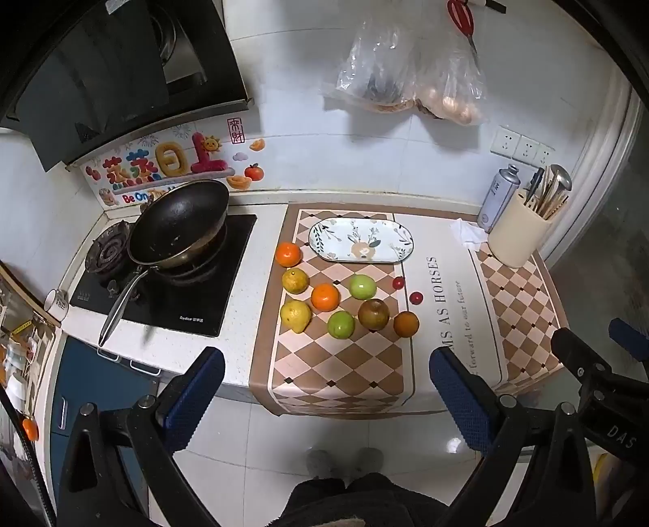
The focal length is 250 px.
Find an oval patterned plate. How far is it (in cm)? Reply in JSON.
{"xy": [361, 240], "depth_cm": 65.2}
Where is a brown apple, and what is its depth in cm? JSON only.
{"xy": [373, 314], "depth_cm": 47.9}
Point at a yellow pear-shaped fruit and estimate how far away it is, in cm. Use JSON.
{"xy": [295, 315], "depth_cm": 47.5}
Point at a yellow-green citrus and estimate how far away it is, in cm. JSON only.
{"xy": [295, 281], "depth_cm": 53.1}
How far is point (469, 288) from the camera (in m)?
0.564
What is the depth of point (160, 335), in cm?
49.6
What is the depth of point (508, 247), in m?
0.568
